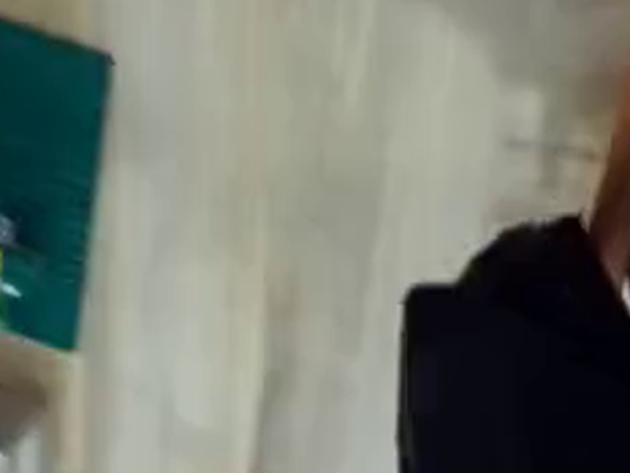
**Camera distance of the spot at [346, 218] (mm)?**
approx. 434 mm

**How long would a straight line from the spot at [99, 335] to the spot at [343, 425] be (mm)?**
approx. 130 mm

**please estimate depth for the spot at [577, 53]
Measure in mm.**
approx. 371 mm

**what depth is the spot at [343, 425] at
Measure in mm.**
approx. 488 mm

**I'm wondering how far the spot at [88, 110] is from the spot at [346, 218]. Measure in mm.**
approx. 124 mm

